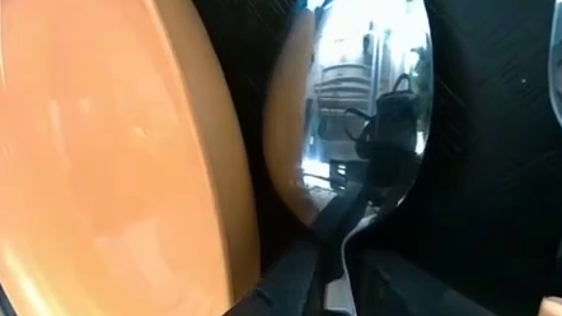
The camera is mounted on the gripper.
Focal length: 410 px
**Question:** How far does the camera sit from pixel (26, 35) (cm)? Reply in plain English.
**Answer:** The camera sees pixel (26, 35) at a depth of 21.1cm.

**Question:** How far does the camera sit from pixel (202, 312) (cm)? Reply in plain English.
**Answer:** The camera sees pixel (202, 312) at a depth of 16.2cm.

**Question:** How far does the camera sit from pixel (168, 286) (cm)? Reply in plain English.
**Answer:** The camera sees pixel (168, 286) at a depth of 17.9cm.

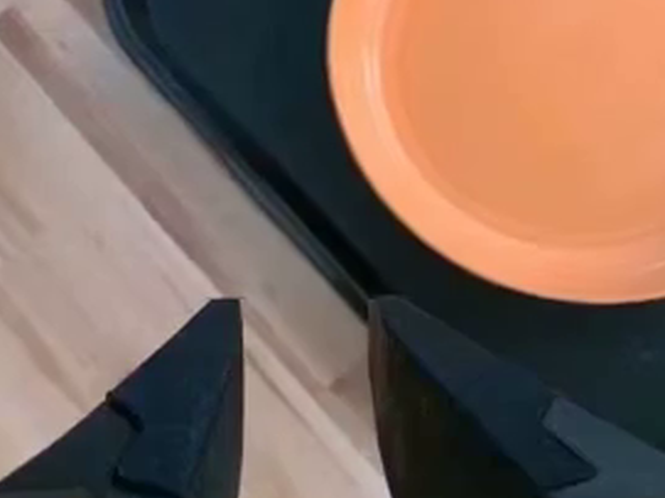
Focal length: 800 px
**Question:** How far does the camera sit from pixel (430, 104) (cm)? Reply in plain English.
**Answer:** The camera sees pixel (430, 104) at a depth of 42.1cm.

**Question:** How far does the camera sit from pixel (538, 244) (cm)? Reply in plain English.
**Answer:** The camera sees pixel (538, 244) at a depth of 40.6cm.

**Question:** How far does the camera sit from pixel (663, 379) (cm)? Reply in plain English.
**Answer:** The camera sees pixel (663, 379) at a depth of 41.3cm.

